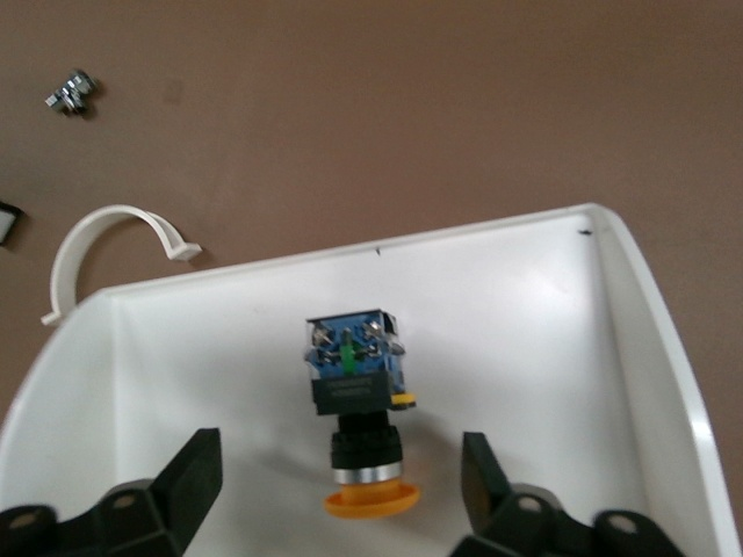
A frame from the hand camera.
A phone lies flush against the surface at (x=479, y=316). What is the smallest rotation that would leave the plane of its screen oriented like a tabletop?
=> 4 deg
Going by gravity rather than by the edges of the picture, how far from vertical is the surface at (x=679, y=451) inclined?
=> 9 deg
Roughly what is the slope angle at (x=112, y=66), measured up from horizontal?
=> 0 deg
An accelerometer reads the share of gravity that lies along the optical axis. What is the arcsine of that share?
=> 74 deg
